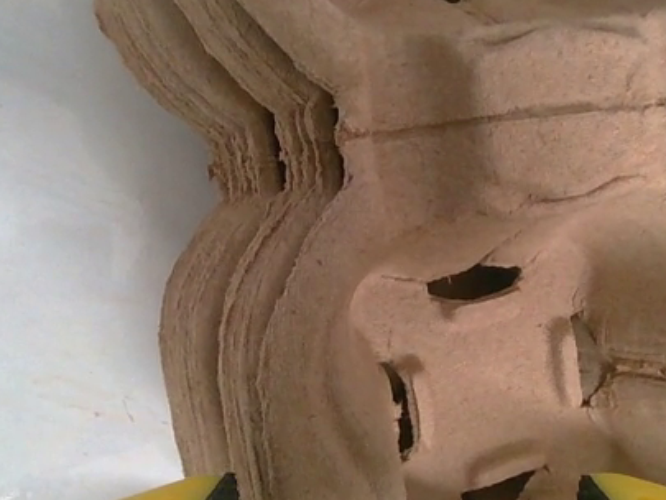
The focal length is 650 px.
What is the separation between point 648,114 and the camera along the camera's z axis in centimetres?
10.4

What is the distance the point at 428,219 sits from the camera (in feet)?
0.346

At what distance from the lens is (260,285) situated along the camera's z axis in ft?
0.319

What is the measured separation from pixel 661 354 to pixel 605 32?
0.071 meters

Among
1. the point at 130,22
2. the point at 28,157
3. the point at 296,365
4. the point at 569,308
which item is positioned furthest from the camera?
the point at 28,157

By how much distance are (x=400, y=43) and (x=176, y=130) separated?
10.5 centimetres

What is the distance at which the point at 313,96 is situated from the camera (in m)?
0.098

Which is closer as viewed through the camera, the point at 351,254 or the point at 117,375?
the point at 351,254

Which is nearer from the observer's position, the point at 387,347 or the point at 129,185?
the point at 387,347

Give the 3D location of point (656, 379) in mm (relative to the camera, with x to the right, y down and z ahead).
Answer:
(70, 28, 133)

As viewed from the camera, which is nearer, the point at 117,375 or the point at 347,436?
the point at 347,436

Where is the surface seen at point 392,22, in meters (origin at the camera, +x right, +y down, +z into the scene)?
(0.010, -0.036, 0.103)

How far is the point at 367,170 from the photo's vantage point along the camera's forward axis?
0.101 metres

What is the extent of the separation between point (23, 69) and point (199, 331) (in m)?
0.098

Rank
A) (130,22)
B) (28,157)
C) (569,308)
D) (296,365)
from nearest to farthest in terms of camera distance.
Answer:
(296,365) < (130,22) < (569,308) < (28,157)

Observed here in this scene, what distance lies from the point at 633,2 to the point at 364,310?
0.077 m

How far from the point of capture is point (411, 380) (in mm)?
134

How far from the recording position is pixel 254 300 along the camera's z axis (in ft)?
0.320

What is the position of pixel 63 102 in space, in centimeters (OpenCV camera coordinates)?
(-6.9, -3.8, 17.5)

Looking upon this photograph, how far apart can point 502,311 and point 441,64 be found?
64 millimetres

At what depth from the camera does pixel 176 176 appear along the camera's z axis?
185 millimetres

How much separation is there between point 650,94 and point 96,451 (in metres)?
0.158

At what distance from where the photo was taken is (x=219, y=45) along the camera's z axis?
0.099 m
